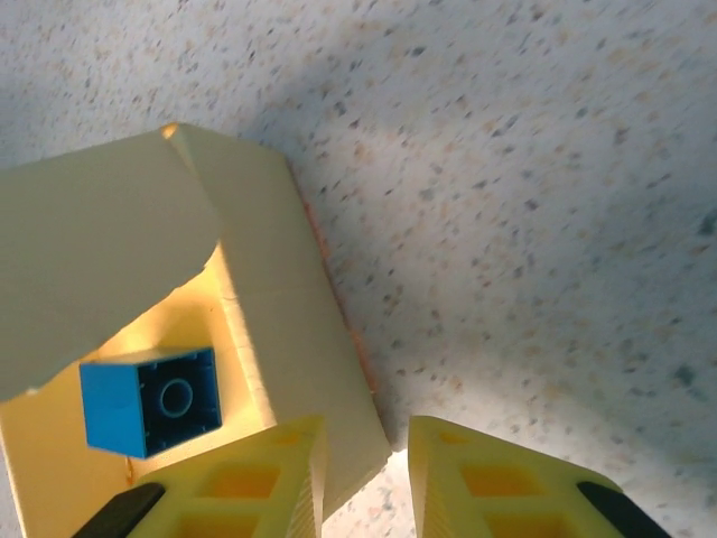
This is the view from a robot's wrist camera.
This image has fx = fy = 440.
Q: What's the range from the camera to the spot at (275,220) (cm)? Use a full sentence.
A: The scene depth at the spot at (275,220) is 12.6 centimeters.
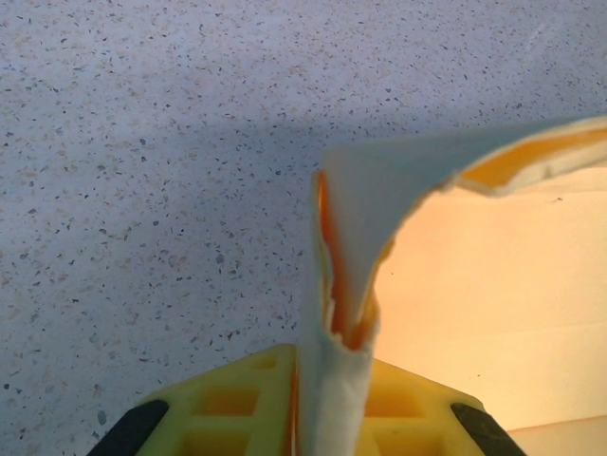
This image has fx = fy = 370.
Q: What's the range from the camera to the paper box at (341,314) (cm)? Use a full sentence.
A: The scene depth at the paper box at (341,314) is 4.7 centimeters.
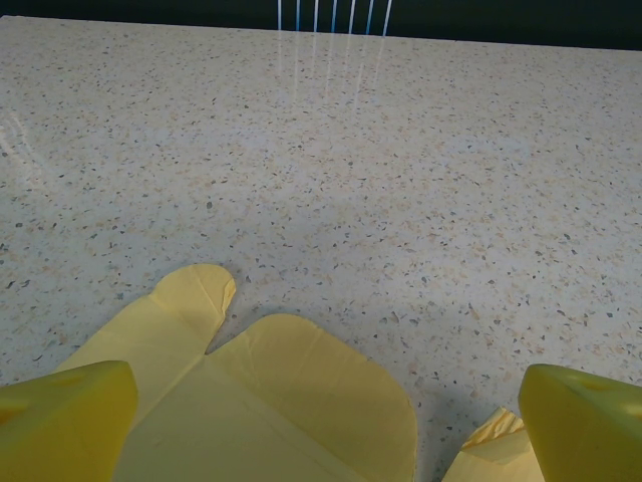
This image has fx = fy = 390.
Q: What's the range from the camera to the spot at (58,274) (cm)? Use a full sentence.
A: The scene depth at the spot at (58,274) is 19.0 centimeters.
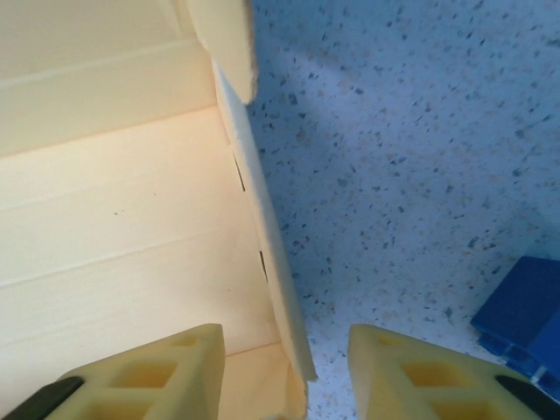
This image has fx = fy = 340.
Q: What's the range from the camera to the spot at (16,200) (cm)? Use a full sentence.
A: The scene depth at the spot at (16,200) is 13.3 centimeters.
